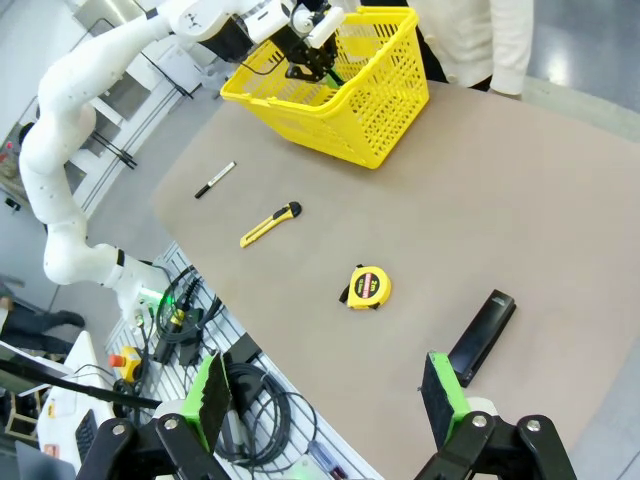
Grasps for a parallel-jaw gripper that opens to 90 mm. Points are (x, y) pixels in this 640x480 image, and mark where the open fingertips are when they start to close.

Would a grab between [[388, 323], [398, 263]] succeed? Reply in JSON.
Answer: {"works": false, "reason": "slips"}

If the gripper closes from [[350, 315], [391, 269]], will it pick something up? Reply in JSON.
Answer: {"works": true}

